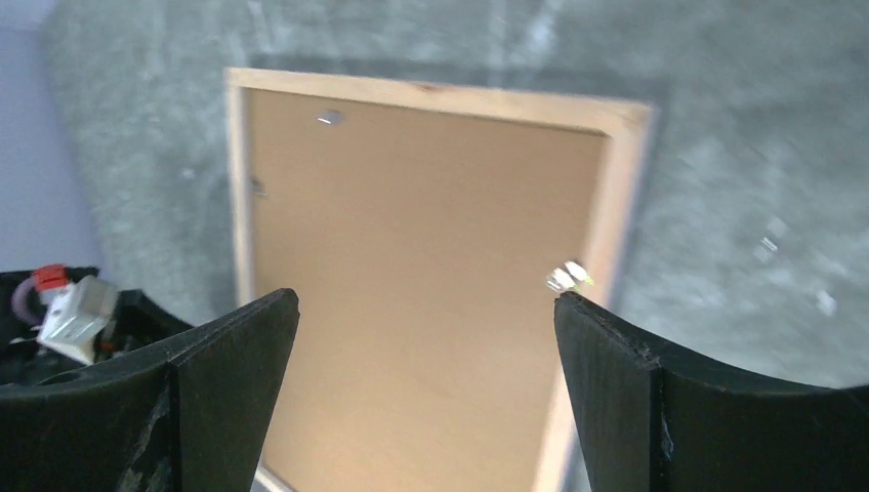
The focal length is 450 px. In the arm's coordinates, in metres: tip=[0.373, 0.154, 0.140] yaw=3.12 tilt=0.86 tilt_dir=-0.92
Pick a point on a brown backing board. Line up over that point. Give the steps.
Brown backing board: at (420, 215)
Going straight down, the gripper lands at: (569, 231)
Offset right in the image: about -0.107 m
Offset up in the image: about -0.001 m
Image right, in the arm's axes = (cos(yaw), sin(yaw)) = (cos(3.12), sin(3.12)) = (-1.000, 0.022)
Image up, in the arm's axes = (-sin(yaw), cos(yaw)) = (-0.022, -1.000)
Move = offset right * image right + offset up * image up = -0.107 * (-1.000, 0.022) + (-0.001) * (-0.022, -1.000) = (0.107, -0.001) m
Target = tip + move = (0.373, 0.154) + (0.107, -0.001) = (0.480, 0.153) m
Distance to move = sqrt(0.107^2 + (-0.001)^2) = 0.107 m
Lined up before moving (within 0.02 m)? 0.107 >= 0.02, so no
